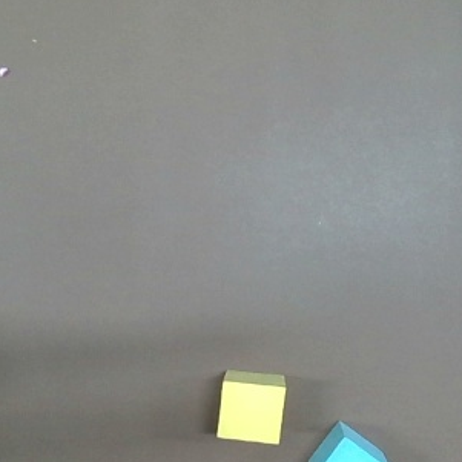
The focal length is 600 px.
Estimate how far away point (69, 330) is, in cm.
64.8
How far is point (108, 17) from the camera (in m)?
0.613
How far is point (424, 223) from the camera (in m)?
0.633
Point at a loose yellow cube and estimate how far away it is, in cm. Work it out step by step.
Position in the image: (252, 407)
Endpoints: (220, 403), (284, 410)
Apparent size = √((284 − 220)² + (410 − 403)²) = 64 px
True size ≈ 6.4 cm
Depth = focal length × true size ÷ apparent size = 600 × 6.4 ÷ 64 = 60.0 cm
